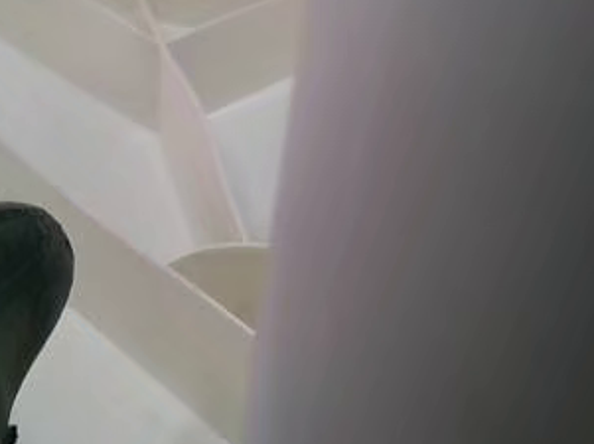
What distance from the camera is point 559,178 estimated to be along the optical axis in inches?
1.92

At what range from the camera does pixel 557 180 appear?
49mm

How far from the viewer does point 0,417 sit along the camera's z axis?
0.076m

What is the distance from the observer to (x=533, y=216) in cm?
5.0

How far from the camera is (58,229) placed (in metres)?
0.095

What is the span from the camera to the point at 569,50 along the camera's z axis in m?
0.046

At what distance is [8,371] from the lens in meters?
0.078

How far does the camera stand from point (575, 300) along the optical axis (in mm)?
53
